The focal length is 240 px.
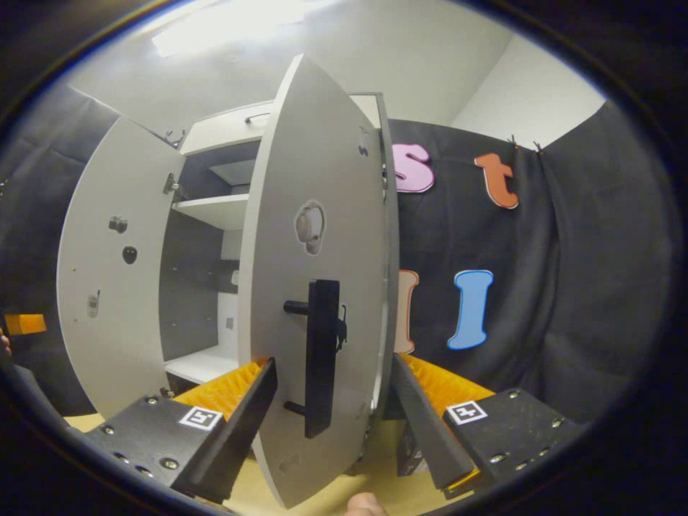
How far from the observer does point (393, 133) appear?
76.9 centimetres

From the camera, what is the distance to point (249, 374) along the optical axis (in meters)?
0.115

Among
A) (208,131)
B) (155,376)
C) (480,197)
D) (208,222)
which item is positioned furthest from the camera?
(480,197)

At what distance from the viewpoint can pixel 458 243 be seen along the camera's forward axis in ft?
2.320

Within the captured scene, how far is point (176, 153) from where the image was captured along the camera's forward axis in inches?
15.55

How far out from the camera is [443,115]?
5.085 feet

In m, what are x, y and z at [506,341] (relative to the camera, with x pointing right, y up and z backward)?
(0.623, -0.350, -0.665)

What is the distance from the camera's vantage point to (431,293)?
0.715 metres

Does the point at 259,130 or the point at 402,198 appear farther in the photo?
the point at 402,198

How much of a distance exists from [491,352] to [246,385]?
0.903 metres

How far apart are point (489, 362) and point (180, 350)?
1.046m

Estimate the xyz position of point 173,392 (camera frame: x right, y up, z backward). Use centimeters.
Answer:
(-41.6, -37.8, -36.0)

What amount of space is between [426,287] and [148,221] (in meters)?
0.795

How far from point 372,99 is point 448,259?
1.923 feet

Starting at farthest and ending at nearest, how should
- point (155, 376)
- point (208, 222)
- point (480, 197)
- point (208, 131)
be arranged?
point (480, 197) > point (208, 222) > point (208, 131) > point (155, 376)

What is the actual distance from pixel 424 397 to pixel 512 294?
0.817 meters

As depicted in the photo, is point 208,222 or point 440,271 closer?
point 208,222

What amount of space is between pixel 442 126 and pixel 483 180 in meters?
0.319

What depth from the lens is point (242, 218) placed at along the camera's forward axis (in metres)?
0.562

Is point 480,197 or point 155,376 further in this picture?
point 480,197

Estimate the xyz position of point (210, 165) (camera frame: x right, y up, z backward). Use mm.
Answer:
(-365, 294, -515)

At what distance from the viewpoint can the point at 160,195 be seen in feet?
1.232

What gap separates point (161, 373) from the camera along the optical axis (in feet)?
1.149
